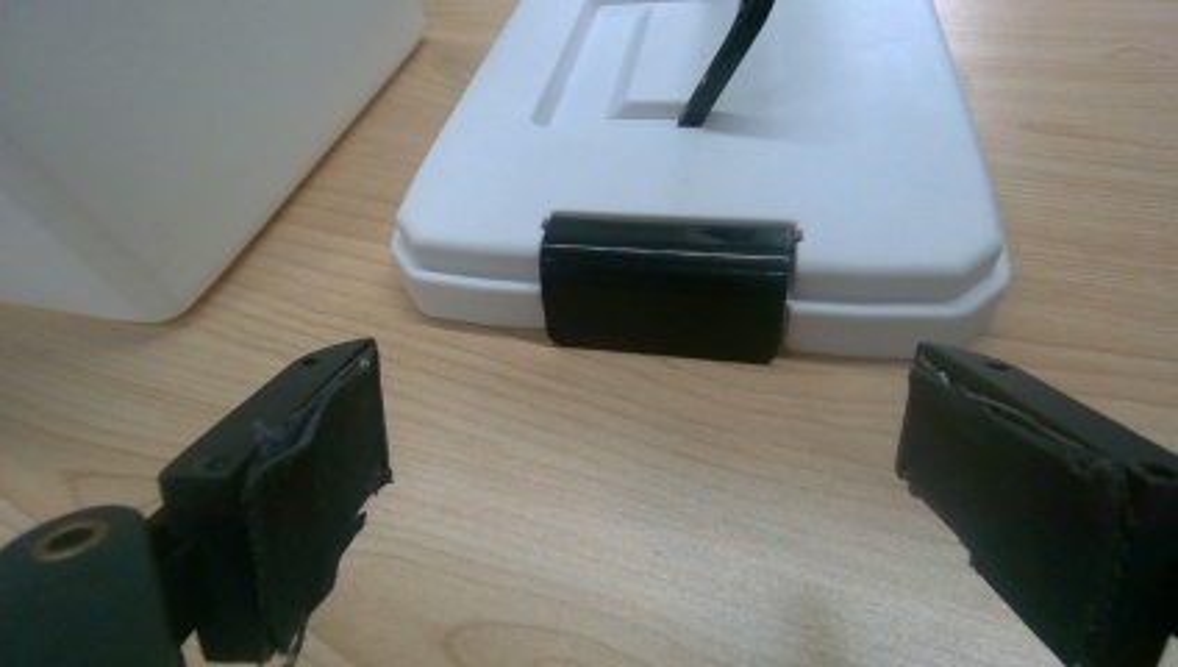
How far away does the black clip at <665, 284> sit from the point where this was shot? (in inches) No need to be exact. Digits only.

6

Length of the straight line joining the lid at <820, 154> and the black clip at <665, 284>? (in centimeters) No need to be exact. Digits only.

7

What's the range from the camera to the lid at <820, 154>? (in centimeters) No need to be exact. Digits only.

18

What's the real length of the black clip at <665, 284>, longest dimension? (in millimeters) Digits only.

66

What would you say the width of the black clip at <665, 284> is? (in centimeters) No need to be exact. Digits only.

4

